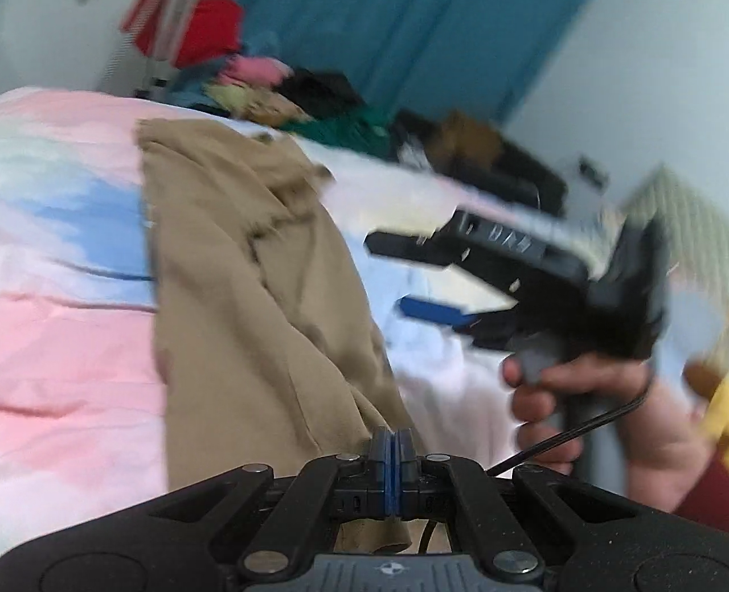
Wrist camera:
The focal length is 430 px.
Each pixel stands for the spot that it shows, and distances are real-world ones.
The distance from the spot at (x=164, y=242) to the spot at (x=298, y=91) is 48 in.
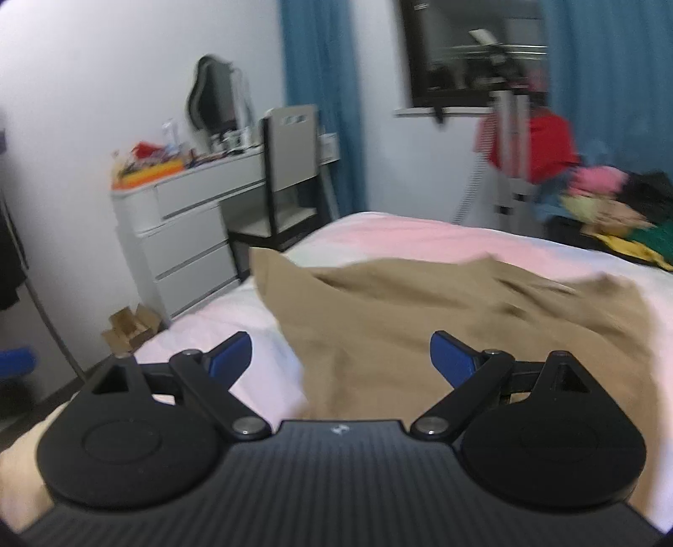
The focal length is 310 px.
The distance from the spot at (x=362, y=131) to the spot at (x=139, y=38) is 52 in.
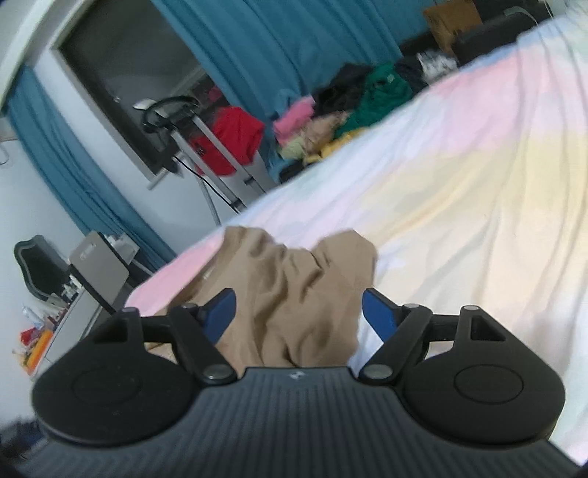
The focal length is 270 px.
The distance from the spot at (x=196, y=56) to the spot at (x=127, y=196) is 41 in.
